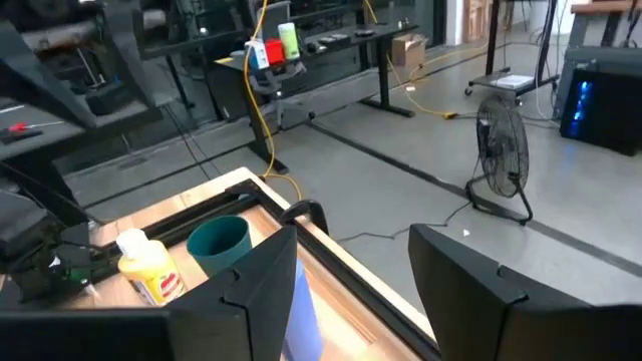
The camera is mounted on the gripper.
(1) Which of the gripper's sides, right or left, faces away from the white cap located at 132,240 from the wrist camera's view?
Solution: Right.
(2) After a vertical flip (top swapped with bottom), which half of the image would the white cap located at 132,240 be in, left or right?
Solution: Left.
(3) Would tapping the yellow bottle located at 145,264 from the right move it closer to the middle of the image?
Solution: No.
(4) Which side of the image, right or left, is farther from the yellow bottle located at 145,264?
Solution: Right.
